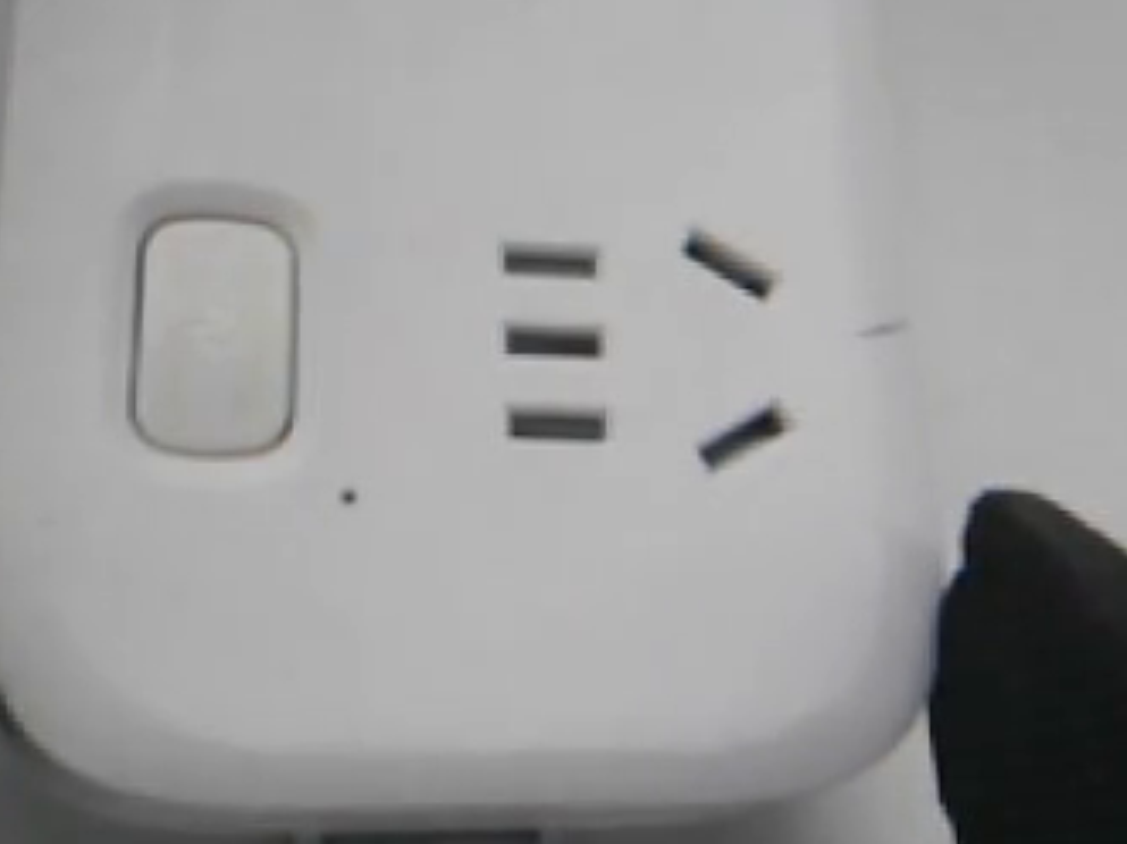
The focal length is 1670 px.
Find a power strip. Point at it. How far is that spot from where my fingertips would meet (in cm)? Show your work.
Where the fingertips would meet: pixel (477, 683), depth ≈ 12.0 cm
Power strip: pixel (461, 624), depth ≈ 10.4 cm
Forward = object depth − fingertip depth = 10.4 − 12.0 = -1.6 cm
Right of the fingertips ≈ -0.1 cm
Down from the fingertips ≈ -0.8 cm
Distance = √(forward² + right² + down²) = √((-1.6)² + (-0.1)² + (-0.8)²) = 1.8 cm
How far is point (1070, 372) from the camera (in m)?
0.16
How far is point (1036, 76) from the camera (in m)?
0.17
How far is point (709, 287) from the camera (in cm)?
11.4
